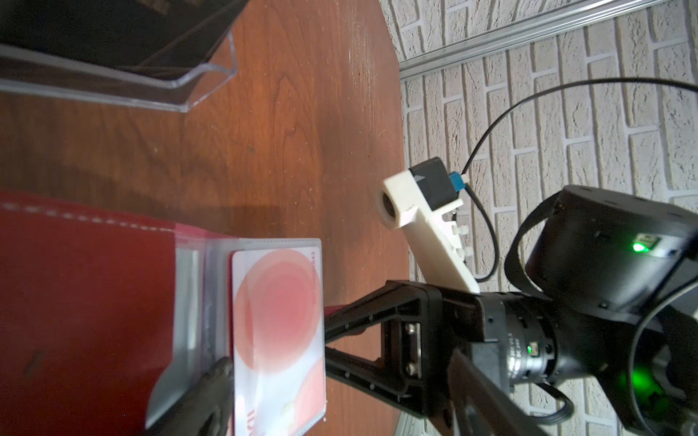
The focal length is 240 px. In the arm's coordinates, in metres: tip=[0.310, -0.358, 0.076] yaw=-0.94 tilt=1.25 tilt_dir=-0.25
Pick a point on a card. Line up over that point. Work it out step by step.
Card: at (277, 398)
Where the gripper would land: (280, 358)
Offset right in the picture ≈ -0.001 m
Offset up in the picture ≈ -0.014 m
Picture right, in the arm's axes = (cos(yaw), sin(yaw)) = (cos(-0.94), sin(-0.94)) = (0.590, -0.808)
Picture up, in the arm's axes = (-sin(yaw), cos(yaw)) = (0.808, 0.590)
Move = offset right × picture right + offset up × picture up = -0.001 × (0.590, -0.808) + (-0.014) × (0.808, 0.590) = (-0.012, -0.007) m
Target = tip + move = (0.310, -0.358) + (-0.012, -0.007) = (0.298, -0.365) m
Length of the move = √((-0.012)² + (-0.007)²) = 0.014 m
Lined up before the move (within 0.02 m)? 0.014 < 0.02, so yes
